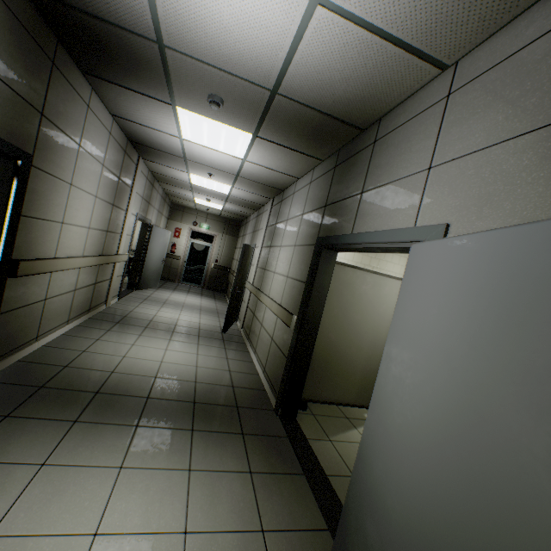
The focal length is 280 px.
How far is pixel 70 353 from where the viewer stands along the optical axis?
357cm

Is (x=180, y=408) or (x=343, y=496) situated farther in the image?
(x=180, y=408)

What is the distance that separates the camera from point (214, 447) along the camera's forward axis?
8.21 feet

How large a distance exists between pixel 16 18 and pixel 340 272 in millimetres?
3612

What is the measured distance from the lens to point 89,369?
3291 millimetres

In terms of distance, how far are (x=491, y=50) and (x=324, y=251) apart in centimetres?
201

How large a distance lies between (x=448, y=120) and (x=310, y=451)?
9.85 ft

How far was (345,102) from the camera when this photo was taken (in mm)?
2455

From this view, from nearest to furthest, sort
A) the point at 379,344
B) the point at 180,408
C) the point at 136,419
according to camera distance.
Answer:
1. the point at 136,419
2. the point at 180,408
3. the point at 379,344

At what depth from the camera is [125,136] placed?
4.76 meters

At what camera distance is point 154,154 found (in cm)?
539

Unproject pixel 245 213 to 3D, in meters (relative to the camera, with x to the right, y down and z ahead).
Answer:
(-1.03, -2.17, 9.59)

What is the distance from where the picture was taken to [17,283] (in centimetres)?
283

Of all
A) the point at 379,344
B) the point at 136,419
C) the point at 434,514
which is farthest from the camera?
the point at 379,344

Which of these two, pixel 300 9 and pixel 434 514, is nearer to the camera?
pixel 434 514

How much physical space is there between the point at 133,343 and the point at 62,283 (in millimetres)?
1324

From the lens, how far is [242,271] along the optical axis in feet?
21.0

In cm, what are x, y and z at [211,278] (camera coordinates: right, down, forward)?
(-288, 14, 1237)

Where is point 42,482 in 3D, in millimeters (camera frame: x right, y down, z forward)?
(-1515, 1347, 1792)

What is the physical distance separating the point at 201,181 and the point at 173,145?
1995 millimetres

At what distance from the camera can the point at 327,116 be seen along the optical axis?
108 inches

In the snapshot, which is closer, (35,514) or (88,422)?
(35,514)

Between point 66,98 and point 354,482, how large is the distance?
169 inches
